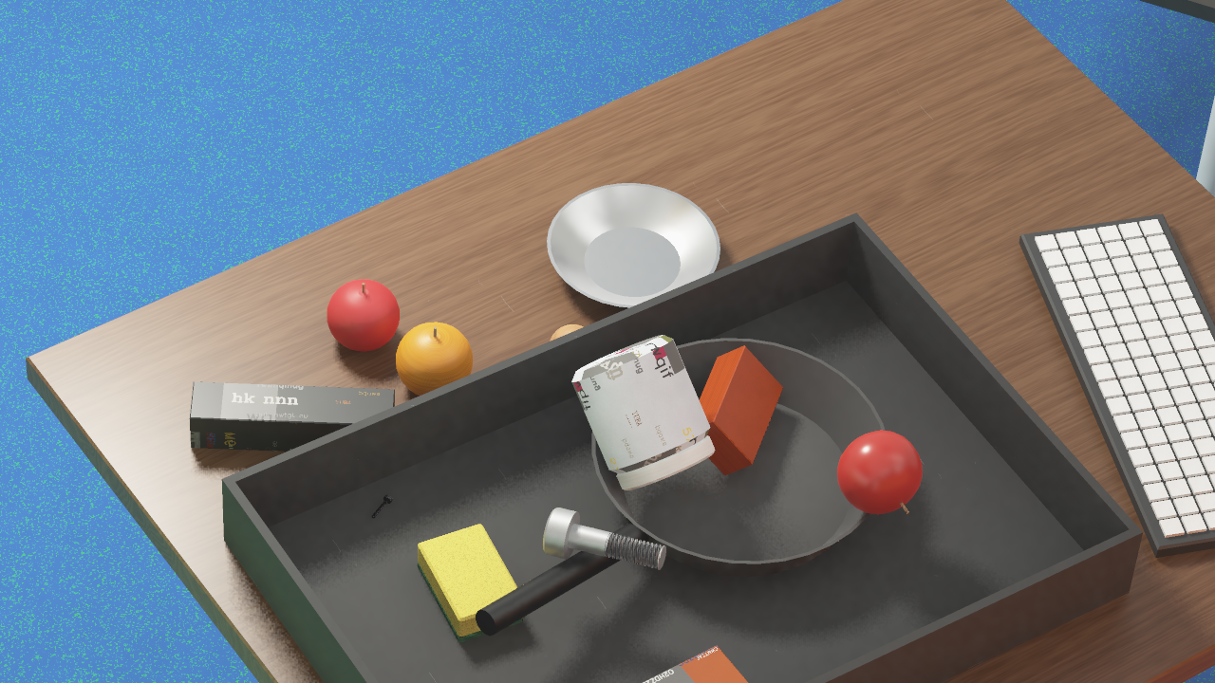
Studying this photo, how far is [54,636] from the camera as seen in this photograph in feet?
12.622

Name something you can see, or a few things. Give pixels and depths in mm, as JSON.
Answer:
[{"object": "sponge", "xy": [464, 577], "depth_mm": 3104}, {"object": "bolt", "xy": [596, 542], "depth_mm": 3070}]

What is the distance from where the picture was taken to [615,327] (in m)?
3.242

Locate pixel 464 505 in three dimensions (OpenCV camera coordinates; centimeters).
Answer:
(-11.5, 13.1, 319.1)

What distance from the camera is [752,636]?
3114mm

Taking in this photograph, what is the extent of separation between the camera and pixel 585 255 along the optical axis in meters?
3.384

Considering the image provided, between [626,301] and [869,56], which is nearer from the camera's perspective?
[626,301]

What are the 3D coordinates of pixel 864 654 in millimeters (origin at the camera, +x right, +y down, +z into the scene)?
(201, 244, 3108)

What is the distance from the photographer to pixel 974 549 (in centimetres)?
318.6

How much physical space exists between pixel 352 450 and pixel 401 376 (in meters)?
0.114

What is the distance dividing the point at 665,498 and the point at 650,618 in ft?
0.397

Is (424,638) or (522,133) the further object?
(522,133)

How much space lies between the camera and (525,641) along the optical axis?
3100 mm

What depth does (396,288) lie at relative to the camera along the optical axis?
335.2 cm

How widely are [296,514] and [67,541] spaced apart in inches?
31.79

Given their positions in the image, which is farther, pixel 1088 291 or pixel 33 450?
pixel 33 450

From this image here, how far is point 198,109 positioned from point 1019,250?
123.9 centimetres

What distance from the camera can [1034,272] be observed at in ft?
11.132
